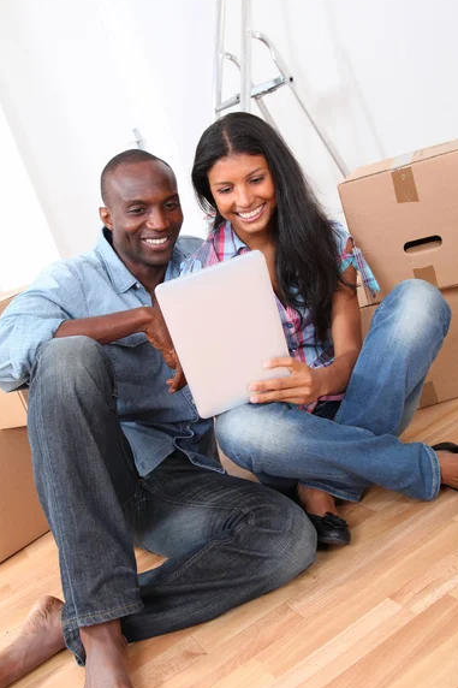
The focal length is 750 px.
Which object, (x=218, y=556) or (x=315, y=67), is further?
(x=315, y=67)

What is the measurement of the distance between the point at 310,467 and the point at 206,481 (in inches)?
7.4

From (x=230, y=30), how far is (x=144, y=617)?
2.56 metres

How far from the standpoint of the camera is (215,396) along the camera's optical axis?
1.15 metres

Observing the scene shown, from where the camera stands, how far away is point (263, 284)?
1.11 m

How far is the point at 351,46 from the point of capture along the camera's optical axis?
2.68 metres

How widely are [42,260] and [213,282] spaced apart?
2.41 meters

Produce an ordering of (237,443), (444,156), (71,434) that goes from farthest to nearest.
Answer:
(444,156)
(237,443)
(71,434)

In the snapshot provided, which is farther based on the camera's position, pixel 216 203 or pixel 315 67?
pixel 315 67

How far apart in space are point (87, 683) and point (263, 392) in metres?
0.48

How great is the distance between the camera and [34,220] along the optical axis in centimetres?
330

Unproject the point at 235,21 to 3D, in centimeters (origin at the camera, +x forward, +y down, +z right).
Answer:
(301, -129, 2)

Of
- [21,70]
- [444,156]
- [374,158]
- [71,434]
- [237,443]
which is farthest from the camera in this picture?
[21,70]

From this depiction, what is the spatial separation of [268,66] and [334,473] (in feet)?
7.16

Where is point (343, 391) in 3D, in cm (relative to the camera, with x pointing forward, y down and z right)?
(134, 8, 20)

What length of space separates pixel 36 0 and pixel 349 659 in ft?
10.4

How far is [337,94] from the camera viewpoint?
2796 millimetres

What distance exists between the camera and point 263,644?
1034mm

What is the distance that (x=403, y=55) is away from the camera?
2.56 meters

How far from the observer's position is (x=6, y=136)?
127 inches

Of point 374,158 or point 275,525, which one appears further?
point 374,158

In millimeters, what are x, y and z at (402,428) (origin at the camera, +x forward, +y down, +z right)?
(1357, 153, 313)

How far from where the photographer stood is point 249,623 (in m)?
1.10
